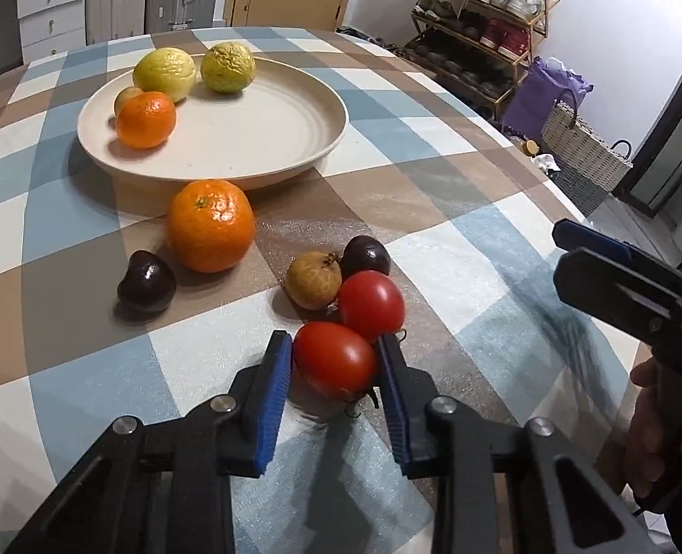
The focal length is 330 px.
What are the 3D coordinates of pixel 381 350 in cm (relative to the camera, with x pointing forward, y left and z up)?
(11.6, -1.4, -2.6)

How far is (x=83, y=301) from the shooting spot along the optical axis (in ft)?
0.393

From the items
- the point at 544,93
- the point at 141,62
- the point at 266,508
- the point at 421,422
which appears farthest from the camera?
the point at 544,93

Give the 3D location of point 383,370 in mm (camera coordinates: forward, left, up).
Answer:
(108, -14, -31)

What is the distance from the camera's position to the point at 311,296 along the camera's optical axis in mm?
137

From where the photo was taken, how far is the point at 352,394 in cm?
11.7

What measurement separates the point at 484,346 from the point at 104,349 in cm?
18.6

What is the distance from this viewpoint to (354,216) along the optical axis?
199mm

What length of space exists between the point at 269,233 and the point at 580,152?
1.083 metres

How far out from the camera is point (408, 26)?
5.623 feet

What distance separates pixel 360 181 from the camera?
0.724ft

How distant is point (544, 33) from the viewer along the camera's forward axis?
3.374 feet

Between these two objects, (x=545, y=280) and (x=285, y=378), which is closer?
(x=285, y=378)

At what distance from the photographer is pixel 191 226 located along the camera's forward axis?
0.123 m

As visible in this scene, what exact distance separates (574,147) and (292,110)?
1001mm

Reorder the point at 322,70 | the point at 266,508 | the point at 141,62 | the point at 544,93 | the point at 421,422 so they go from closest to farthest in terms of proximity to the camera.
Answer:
1. the point at 421,422
2. the point at 266,508
3. the point at 141,62
4. the point at 322,70
5. the point at 544,93

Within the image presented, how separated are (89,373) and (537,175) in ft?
1.426

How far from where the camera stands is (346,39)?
46.7 cm

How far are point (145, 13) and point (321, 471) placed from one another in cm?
180.2

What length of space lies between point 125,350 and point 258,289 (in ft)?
0.223

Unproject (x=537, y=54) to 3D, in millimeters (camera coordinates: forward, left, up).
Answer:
(1162, -1006, 1094)

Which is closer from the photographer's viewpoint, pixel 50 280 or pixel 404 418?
pixel 404 418

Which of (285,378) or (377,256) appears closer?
(285,378)
